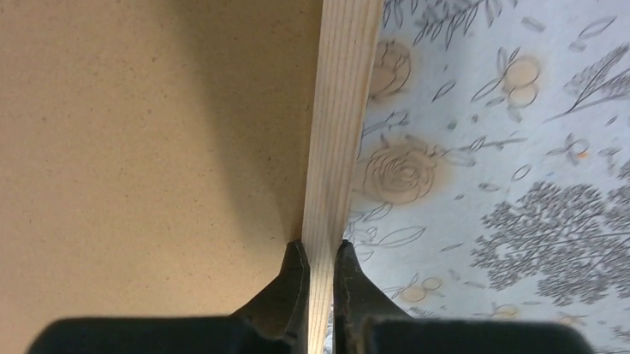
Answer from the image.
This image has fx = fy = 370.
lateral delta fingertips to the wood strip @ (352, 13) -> 0.9 centimeters to the right, roughly.
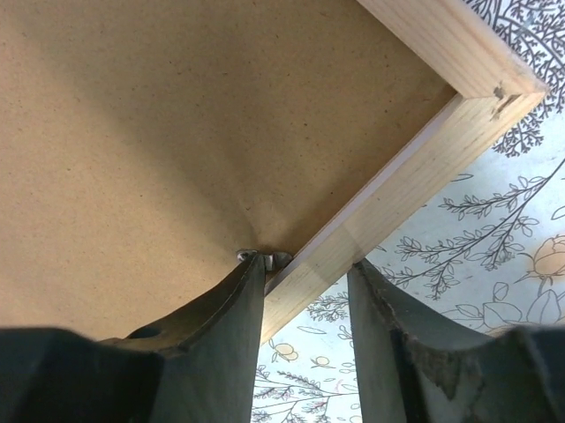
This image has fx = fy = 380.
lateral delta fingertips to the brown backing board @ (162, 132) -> 4.9 centimeters to the left, roughly.
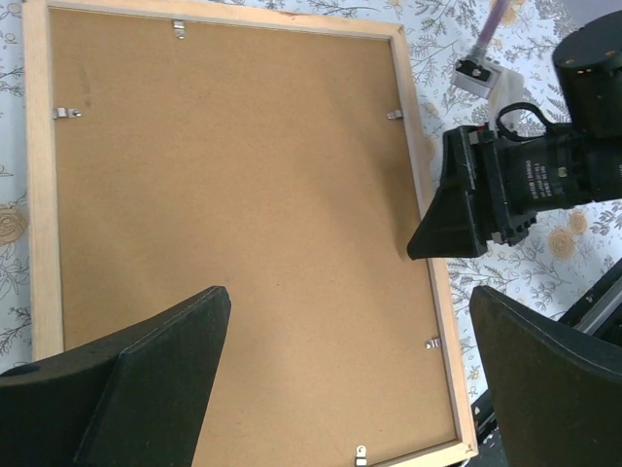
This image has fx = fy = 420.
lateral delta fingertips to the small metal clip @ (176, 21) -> 16.4 centimeters to the left, roughly.
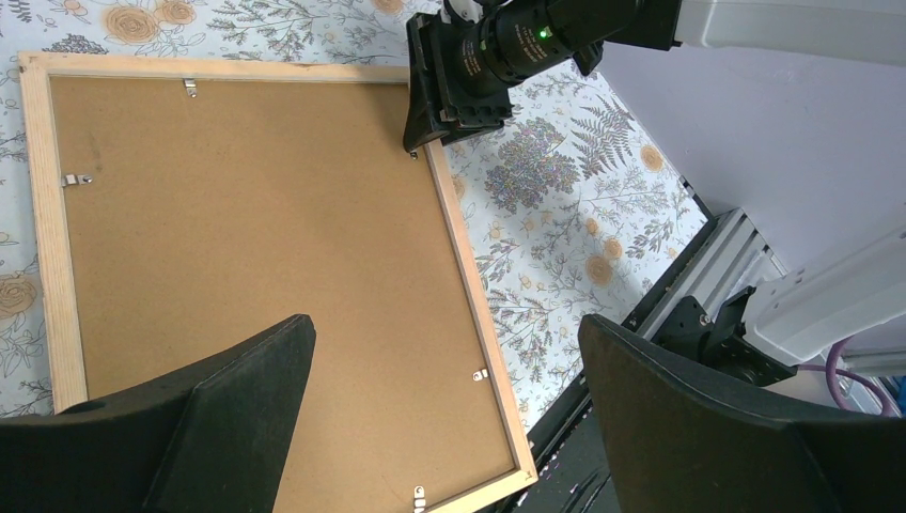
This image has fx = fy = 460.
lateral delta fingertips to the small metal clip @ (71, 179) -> 29.5 centimeters to the left, roughly.
